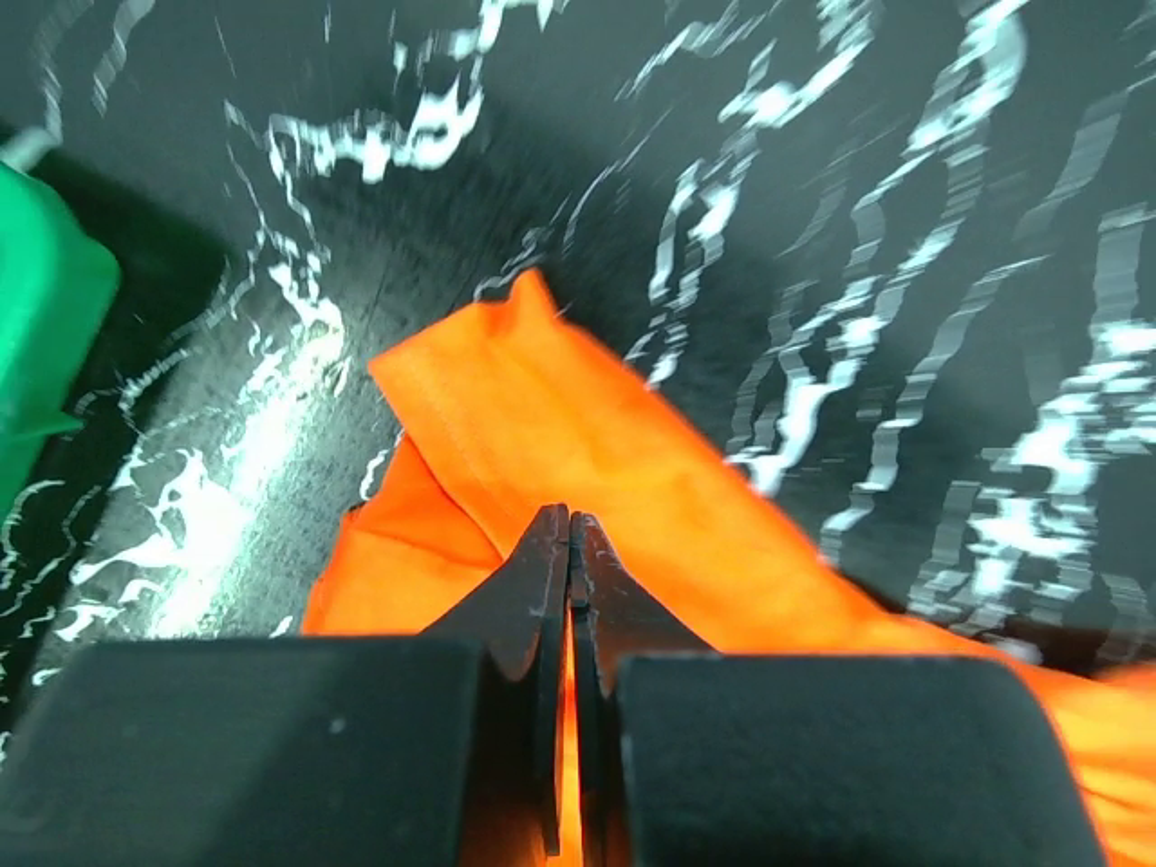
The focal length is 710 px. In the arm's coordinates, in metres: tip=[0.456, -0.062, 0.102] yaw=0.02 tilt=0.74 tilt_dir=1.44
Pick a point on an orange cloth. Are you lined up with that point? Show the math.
Orange cloth: at (524, 416)
Where the gripper would land if lowered vertically: (541, 471)
Error right in the picture: about -0.005 m
Error up in the picture: about 0.016 m
Picture right, in the arm's axes = (cos(yaw), sin(yaw)) = (cos(0.02), sin(0.02)) = (1.000, 0.020)
Picture up, in the arm's axes = (-sin(yaw), cos(yaw)) = (-0.020, 1.000)
Move = error right * picture right + error up * picture up = -0.005 * (1.000, 0.020) + 0.016 * (-0.020, 1.000) = (-0.005, 0.016) m
Goal = tip + move = (0.456, -0.062) + (-0.005, 0.016) = (0.451, -0.046) m
Length of the move = sqrt((-0.005)^2 + 0.016^2) = 0.017 m
Lined up (within 0.02 m)? 0.017 < 0.02, so yes
